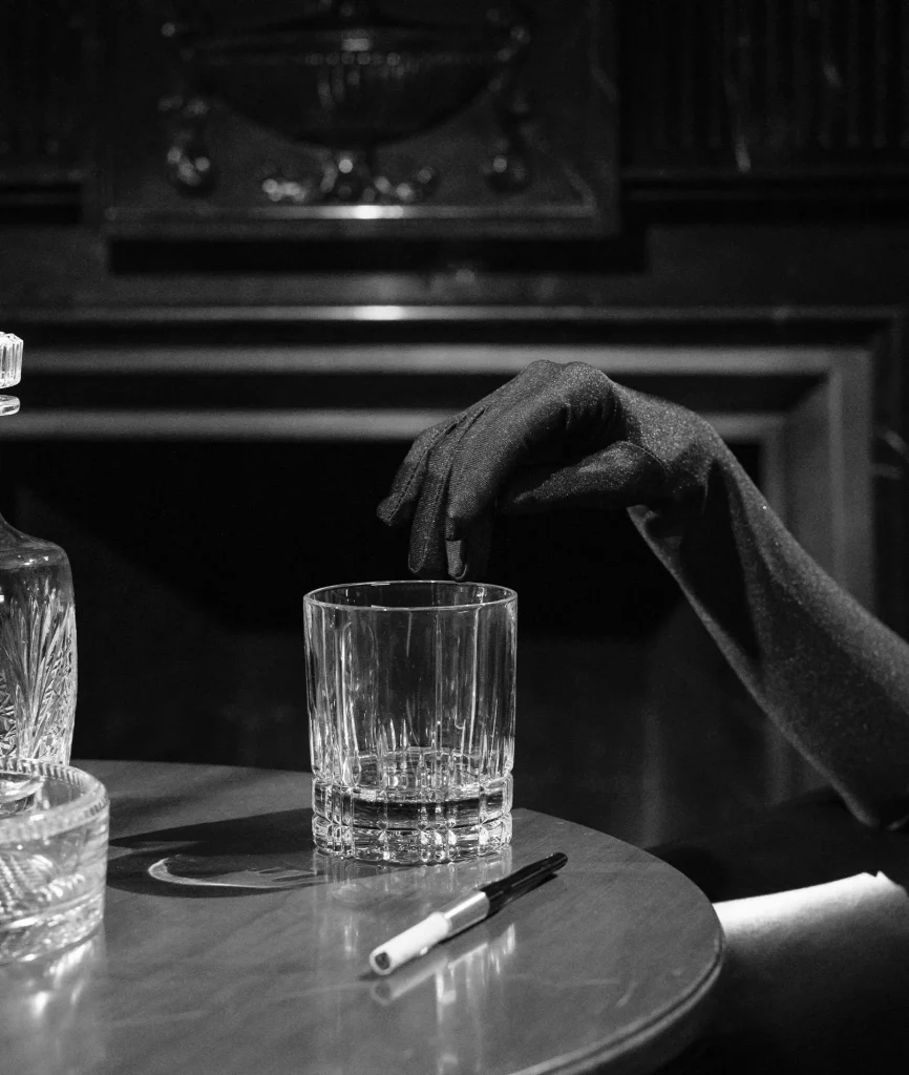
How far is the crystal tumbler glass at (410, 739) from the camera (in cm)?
67.2
